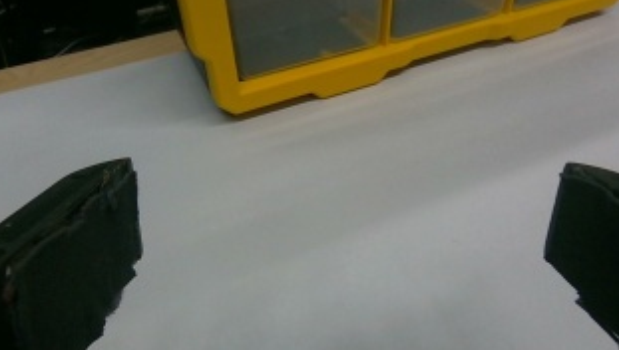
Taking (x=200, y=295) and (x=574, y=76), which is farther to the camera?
(x=574, y=76)

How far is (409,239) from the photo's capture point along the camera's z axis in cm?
22.7

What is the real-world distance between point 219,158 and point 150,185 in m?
0.046

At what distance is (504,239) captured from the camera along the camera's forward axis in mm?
225

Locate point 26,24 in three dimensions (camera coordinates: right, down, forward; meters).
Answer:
(-0.988, -0.526, 1.470)

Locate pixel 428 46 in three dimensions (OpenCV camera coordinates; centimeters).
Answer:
(9.4, -10.2, 34.1)

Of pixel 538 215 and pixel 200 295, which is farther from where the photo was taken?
pixel 538 215

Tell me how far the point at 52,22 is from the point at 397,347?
185.5 cm

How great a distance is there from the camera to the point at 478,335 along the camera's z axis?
0.621ft

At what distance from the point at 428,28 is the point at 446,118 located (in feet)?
0.274

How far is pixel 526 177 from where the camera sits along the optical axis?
10.13 inches

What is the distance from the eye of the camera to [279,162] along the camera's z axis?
0.904ft

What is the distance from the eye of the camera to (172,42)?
1.436 feet

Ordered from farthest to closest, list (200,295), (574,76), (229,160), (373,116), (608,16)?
(608,16)
(574,76)
(373,116)
(229,160)
(200,295)

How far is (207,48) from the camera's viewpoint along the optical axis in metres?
0.260

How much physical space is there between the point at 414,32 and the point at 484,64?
0.219 feet

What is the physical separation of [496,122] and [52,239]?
0.954ft

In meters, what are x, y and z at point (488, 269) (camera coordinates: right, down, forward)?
(0.087, 0.046, 0.213)

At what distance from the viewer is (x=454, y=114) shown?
305 mm

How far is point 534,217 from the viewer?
236 millimetres

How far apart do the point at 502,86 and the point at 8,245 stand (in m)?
0.339

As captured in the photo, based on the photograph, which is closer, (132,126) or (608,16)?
(132,126)

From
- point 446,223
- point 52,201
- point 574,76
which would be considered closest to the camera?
point 52,201
